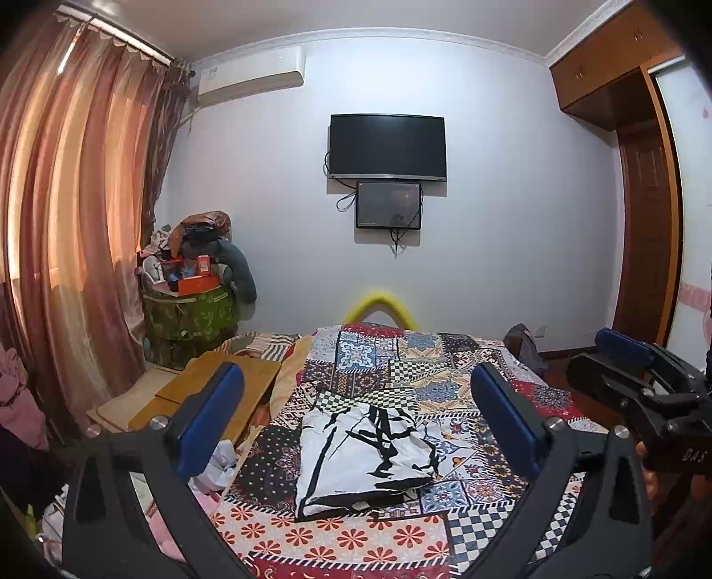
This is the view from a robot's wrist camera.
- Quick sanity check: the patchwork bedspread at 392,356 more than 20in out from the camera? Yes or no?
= yes
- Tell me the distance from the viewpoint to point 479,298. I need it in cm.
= 174.0
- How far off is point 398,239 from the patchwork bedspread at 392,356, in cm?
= 97.2
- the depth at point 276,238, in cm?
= 175.0
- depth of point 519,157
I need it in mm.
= 1515
